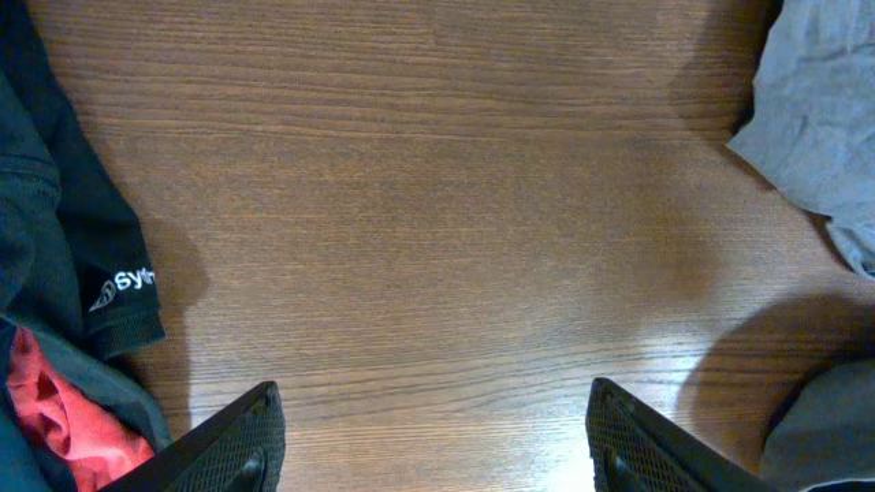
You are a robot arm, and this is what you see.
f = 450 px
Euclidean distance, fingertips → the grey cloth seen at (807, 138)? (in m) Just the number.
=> 0.292
